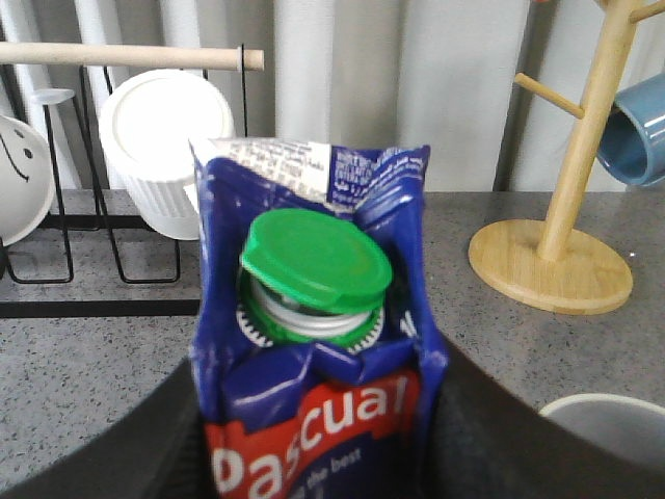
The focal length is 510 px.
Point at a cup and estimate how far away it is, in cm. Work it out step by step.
Pixel: (631, 150)
Endpoints: (630, 87), (630, 184)
Apparent span = 184 - 87 = 97 px
Physical span ≈ 7.3 cm
Distance from the camera = focal length × physical span / apparent span = 510 × 7.3 / 97 = 38.4 cm
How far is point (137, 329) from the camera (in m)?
0.365
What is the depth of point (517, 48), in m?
0.484
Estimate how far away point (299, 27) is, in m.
0.444
